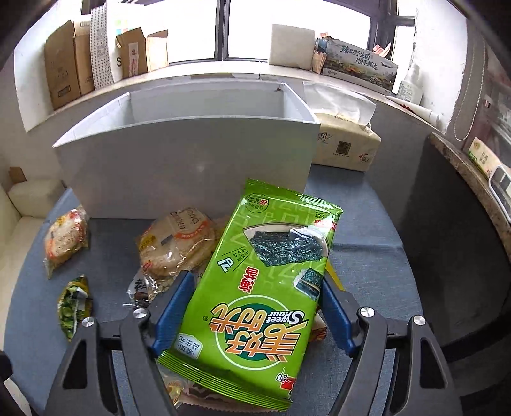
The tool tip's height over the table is 1.9 inches.
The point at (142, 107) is 3.4 inches above the table.
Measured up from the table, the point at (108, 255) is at 0.0 inches.
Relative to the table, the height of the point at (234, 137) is 4.0 inches.
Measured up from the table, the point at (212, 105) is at 3.0 inches.
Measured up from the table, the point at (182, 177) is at 2.5 inches.
